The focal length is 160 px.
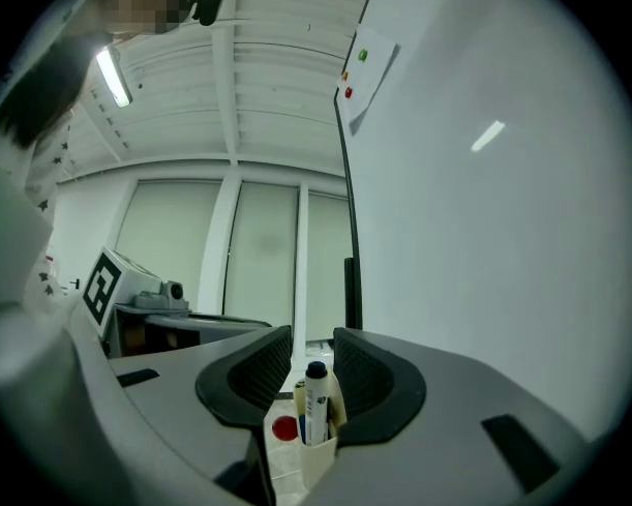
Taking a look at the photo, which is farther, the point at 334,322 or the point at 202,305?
the point at 334,322

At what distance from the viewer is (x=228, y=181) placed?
4.886 ft

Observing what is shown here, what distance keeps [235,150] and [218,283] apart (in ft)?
4.539

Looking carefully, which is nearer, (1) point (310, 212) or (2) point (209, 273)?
(2) point (209, 273)

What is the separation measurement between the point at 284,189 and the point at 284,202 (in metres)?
0.174

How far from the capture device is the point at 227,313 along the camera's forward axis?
1371 millimetres

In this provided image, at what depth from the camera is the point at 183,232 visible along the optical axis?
4.540ft

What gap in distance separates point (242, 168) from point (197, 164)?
23.57 inches

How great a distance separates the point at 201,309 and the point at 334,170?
2006 mm

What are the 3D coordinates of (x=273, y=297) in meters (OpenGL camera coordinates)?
(-0.429, -0.454, -1.527)

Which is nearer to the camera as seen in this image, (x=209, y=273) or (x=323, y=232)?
(x=209, y=273)

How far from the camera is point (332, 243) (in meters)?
1.836

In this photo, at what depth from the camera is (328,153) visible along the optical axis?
158.1 cm

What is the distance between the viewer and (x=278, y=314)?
4.948ft

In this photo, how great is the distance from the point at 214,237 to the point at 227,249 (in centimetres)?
17.5

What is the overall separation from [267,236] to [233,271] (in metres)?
0.513

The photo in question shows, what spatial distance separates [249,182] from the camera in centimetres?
169.2

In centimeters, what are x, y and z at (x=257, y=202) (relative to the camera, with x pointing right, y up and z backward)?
(-67.6, 58.1, -167.2)

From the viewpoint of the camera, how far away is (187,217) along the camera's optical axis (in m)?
1.420

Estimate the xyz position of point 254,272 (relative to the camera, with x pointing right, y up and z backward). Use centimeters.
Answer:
(-62.2, -20.4, -152.6)

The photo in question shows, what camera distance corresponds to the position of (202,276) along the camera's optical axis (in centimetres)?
124.0
